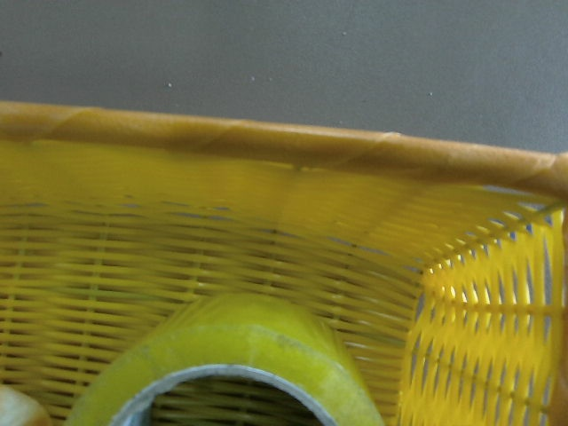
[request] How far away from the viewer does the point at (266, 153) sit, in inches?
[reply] approx. 4.7 inches
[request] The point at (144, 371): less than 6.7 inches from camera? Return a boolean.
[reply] true
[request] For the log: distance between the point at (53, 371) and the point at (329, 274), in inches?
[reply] approx. 5.0 inches
